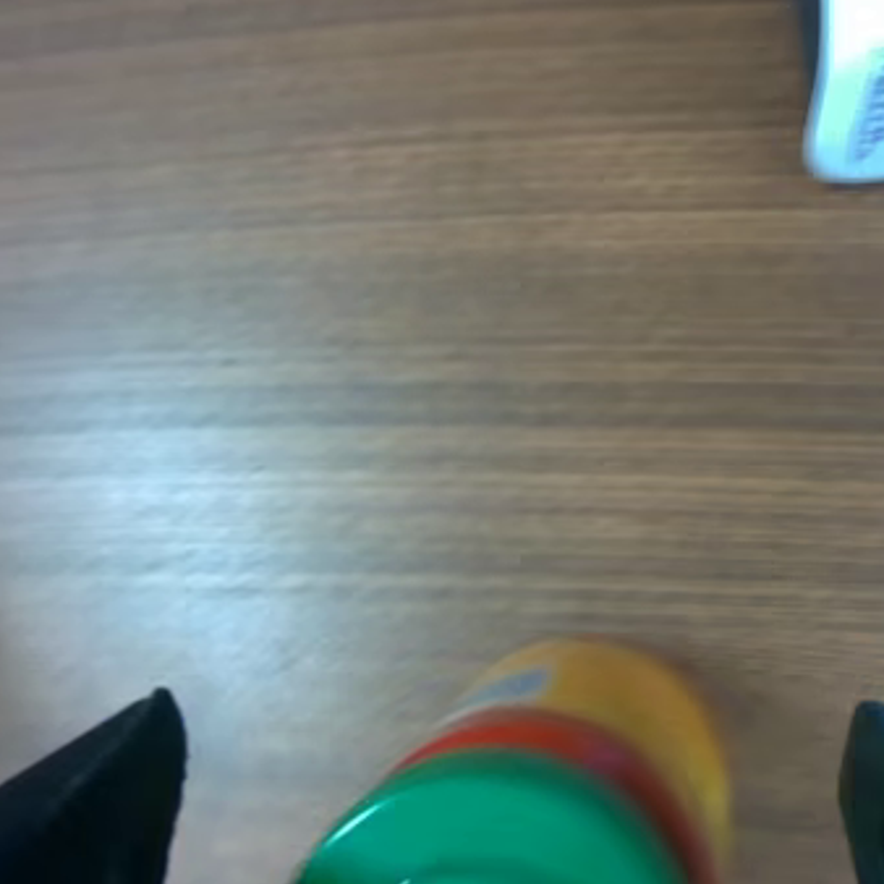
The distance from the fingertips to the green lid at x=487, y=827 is 20 mm.
